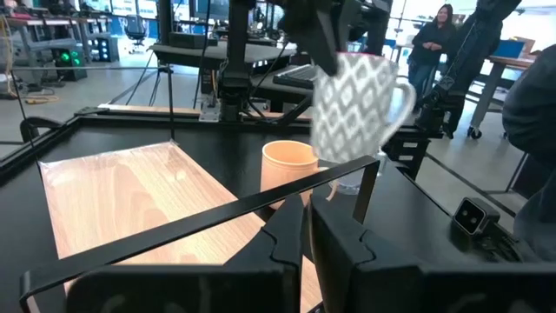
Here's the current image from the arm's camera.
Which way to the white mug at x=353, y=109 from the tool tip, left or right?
right
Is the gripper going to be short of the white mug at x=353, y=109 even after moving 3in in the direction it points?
yes
